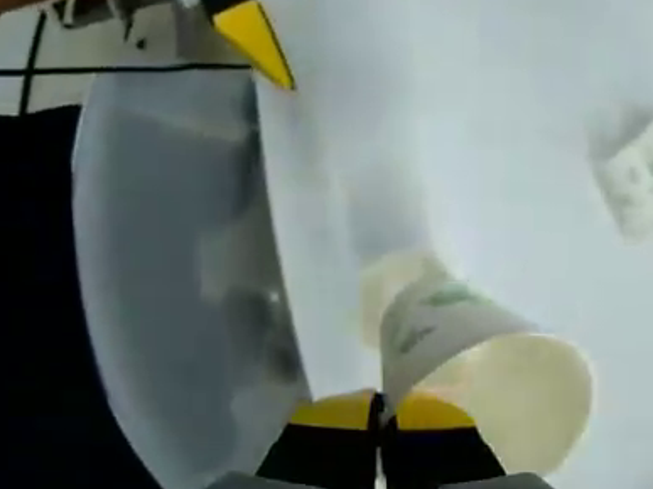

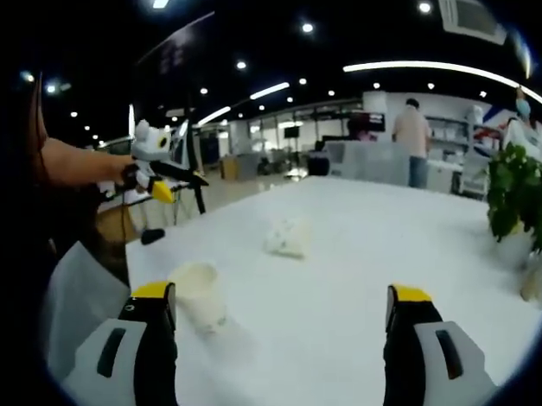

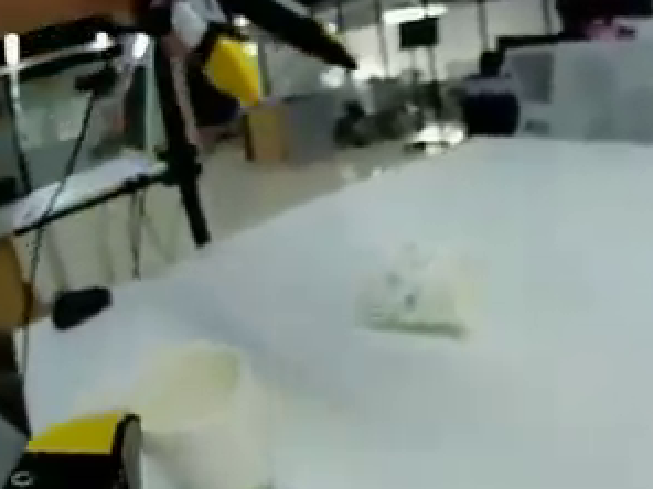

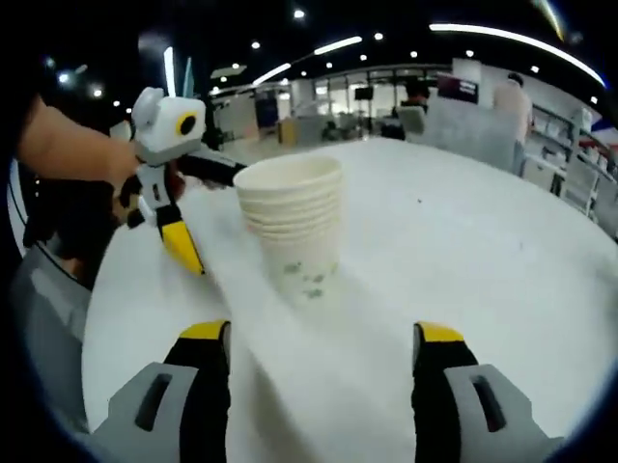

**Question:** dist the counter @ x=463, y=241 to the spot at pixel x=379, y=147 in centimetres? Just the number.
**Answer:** 63.3

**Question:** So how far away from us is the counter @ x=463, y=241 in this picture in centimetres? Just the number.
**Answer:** 22.4

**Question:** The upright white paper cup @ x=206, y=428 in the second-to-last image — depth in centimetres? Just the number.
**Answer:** 19.3

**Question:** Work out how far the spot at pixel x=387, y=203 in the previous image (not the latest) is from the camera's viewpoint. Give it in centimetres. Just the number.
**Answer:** 79.9

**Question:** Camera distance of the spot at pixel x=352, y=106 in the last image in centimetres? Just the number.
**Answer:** 478.4

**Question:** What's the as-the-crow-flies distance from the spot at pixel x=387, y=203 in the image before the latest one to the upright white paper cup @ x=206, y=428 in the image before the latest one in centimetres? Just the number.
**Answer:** 64.5

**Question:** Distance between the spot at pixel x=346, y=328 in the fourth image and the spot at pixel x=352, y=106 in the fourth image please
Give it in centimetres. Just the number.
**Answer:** 594.6

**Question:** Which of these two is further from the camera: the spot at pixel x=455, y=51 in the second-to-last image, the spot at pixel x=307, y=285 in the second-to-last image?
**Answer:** spot at pixel x=455, y=51 in the second-to-last image

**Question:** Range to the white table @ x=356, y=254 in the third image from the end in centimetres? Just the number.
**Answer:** 36.8

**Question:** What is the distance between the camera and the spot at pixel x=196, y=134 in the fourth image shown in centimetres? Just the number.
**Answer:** 17.5

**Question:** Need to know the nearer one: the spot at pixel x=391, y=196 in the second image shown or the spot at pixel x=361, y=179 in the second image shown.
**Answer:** spot at pixel x=391, y=196 in the second image shown

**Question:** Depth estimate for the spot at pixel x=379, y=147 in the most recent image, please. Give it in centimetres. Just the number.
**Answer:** 74.2

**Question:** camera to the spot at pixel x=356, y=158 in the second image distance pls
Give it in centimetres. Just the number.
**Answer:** 105.4

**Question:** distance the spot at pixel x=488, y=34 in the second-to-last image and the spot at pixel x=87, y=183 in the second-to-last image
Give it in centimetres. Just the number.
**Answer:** 557.2

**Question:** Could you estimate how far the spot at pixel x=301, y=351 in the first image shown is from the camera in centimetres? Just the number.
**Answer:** 34.7

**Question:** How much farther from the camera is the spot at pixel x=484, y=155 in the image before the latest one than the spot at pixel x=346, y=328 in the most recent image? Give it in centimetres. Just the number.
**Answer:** 86.8

